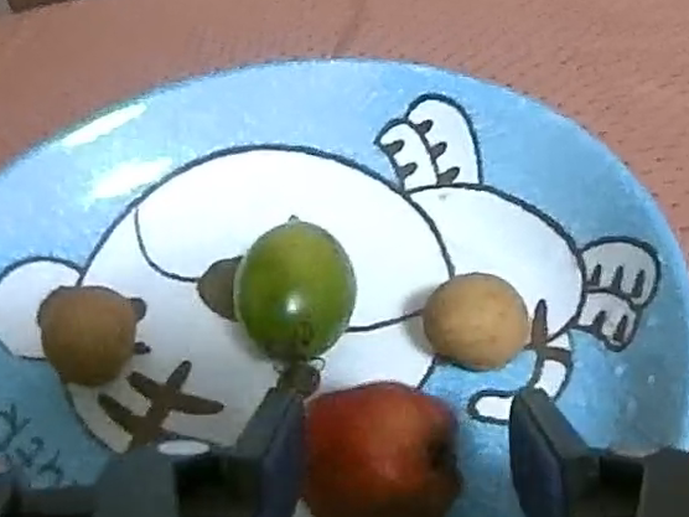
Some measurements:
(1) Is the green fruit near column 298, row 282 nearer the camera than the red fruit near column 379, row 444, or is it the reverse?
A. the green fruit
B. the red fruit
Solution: B. the red fruit
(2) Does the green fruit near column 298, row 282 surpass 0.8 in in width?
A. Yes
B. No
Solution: A. Yes
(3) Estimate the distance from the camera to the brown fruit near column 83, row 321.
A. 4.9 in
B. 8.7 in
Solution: B. 8.7 in
